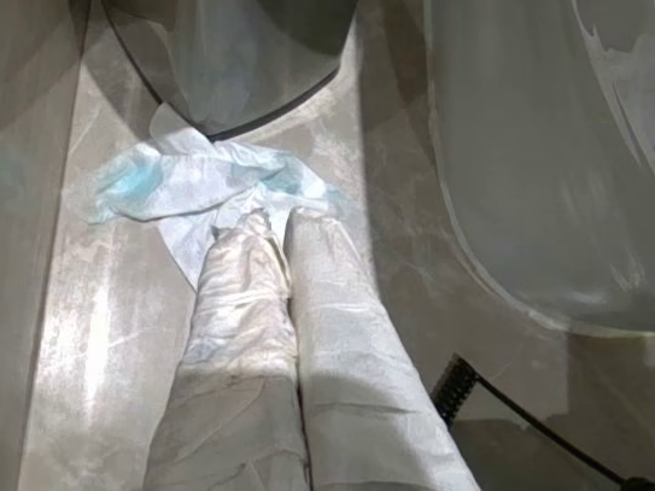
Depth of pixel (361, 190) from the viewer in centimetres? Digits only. 73.8
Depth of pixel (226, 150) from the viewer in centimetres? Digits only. 70.4
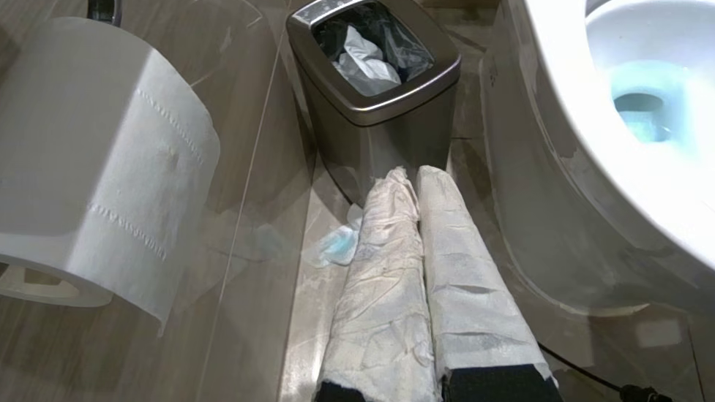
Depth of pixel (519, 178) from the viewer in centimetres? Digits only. 72.5
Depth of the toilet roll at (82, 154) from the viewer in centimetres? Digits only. 17.6
